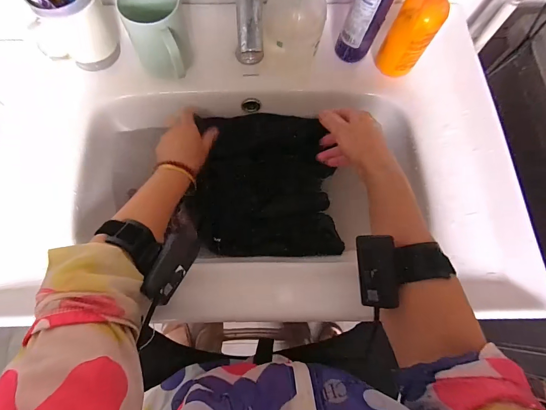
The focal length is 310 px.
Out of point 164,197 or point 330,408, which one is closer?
point 330,408

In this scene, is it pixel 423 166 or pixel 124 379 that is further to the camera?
pixel 423 166

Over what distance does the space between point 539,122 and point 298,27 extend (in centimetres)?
35.4

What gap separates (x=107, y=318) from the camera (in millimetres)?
244

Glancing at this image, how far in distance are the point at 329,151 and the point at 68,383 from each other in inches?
15.58

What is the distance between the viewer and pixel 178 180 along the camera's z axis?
0.403 metres

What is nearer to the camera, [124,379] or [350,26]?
[124,379]

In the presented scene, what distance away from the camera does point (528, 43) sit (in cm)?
47.1

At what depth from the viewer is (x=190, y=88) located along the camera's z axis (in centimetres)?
49.7

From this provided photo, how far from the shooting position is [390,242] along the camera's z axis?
1.029ft

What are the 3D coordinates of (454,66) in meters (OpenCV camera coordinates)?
(0.275, -0.212, 0.495)

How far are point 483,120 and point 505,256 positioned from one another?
18.9 cm

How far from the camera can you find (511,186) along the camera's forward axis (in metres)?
0.419

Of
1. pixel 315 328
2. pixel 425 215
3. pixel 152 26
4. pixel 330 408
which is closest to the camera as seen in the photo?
pixel 330 408

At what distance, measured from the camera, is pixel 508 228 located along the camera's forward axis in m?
0.405

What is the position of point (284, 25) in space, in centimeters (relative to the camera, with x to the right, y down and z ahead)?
(1.5, -25.7, 44.4)

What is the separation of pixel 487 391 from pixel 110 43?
0.586m

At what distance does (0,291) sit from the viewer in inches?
13.71

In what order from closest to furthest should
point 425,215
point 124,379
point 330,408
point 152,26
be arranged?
point 124,379 → point 330,408 → point 152,26 → point 425,215

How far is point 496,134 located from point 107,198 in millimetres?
566

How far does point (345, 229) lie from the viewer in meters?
0.494

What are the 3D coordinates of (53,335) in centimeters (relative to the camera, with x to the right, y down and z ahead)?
(-16.4, 9.7, 21.5)

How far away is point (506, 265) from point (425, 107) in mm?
245
